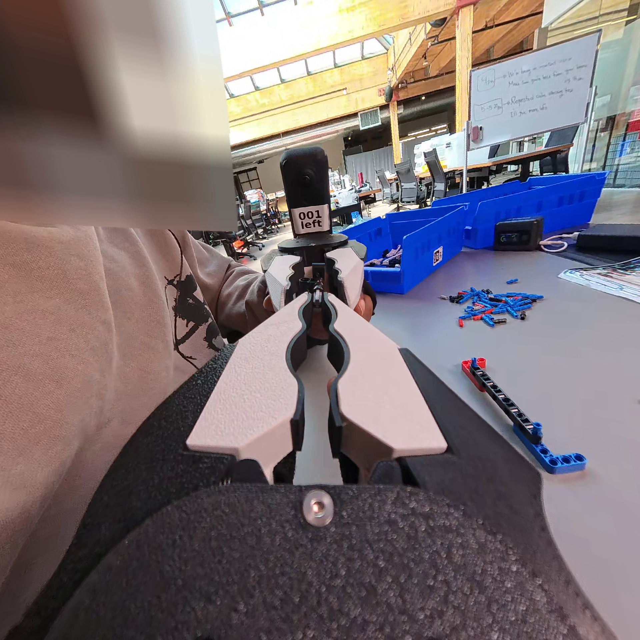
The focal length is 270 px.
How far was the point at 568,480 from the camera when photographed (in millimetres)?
170

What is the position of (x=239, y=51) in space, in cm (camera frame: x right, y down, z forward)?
(-123.2, -409.1, 409.1)

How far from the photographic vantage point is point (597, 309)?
318mm

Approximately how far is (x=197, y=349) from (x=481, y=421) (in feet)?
1.036

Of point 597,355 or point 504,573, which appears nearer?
point 504,573

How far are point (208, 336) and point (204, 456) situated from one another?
0.309 m

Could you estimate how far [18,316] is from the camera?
0.542ft

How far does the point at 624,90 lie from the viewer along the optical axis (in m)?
3.534

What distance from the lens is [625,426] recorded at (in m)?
0.192

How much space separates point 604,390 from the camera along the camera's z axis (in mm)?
222

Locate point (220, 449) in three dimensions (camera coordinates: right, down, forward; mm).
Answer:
(-23, 31, 63)

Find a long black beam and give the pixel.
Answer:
[509,405]

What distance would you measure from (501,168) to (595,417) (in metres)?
3.708

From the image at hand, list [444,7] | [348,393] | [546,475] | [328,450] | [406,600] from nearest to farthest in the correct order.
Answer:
1. [406,600]
2. [348,393]
3. [546,475]
4. [328,450]
5. [444,7]

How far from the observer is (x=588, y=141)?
13.718ft

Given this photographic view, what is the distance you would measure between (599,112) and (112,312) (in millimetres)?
6347

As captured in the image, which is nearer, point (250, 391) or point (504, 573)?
point (504, 573)

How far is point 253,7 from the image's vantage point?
4640mm
